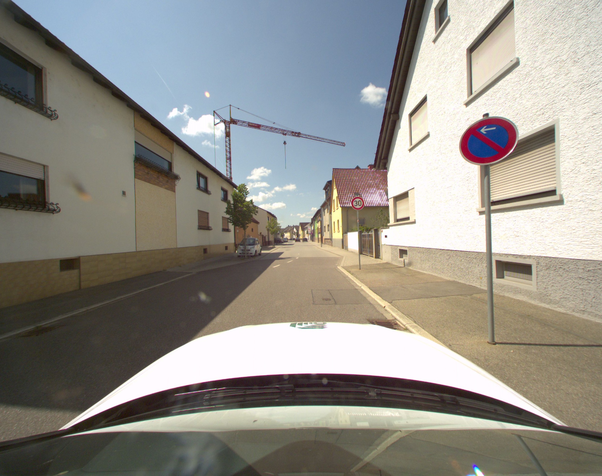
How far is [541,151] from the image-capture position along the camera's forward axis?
14.1ft

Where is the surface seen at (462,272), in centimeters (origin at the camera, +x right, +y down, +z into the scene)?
(438, 98, 628)

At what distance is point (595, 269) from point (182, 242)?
50.8ft

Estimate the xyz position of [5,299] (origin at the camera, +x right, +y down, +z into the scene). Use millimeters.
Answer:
(-7082, 1462, 5329)

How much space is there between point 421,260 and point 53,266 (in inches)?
458

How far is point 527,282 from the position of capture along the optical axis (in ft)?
14.9

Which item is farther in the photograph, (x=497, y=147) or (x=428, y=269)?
(x=428, y=269)

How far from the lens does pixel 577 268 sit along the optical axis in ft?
12.0

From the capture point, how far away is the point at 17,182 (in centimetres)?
729

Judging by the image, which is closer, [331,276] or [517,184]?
[517,184]

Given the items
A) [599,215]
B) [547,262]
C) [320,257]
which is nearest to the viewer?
[599,215]

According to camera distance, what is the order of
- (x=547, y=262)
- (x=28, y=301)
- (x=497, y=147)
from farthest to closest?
1. (x=28, y=301)
2. (x=547, y=262)
3. (x=497, y=147)

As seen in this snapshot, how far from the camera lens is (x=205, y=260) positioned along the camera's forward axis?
16163 mm

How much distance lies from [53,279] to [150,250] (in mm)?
4186

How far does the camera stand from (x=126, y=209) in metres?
9.16

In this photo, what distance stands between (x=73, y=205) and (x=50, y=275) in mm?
2156

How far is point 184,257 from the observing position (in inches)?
536

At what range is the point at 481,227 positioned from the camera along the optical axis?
5.56 metres

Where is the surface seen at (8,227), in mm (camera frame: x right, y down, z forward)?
(-7145, -215, 5416)

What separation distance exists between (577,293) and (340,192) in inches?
951

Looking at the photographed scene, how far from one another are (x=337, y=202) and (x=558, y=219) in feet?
83.5

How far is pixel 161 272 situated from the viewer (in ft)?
35.7

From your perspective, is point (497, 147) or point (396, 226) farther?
point (396, 226)
